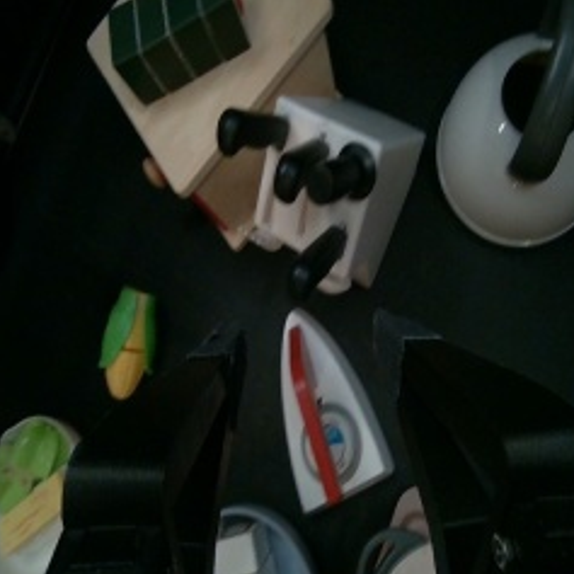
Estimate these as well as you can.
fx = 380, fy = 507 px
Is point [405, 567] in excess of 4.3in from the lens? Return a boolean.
True
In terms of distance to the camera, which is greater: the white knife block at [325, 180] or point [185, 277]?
Point [185, 277]
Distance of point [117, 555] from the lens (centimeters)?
6.8cm
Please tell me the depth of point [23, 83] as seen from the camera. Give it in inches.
18.7in
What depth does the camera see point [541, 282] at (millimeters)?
298mm
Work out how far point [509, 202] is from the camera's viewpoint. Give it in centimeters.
26.9cm
